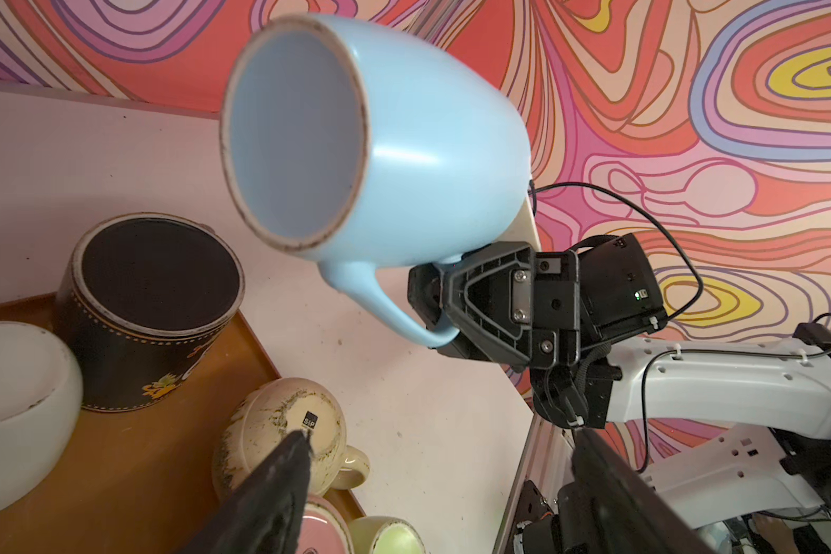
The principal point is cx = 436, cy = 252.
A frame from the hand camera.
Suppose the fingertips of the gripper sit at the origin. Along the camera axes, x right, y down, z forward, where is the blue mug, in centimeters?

(-1.7, -7.8, 0.4)

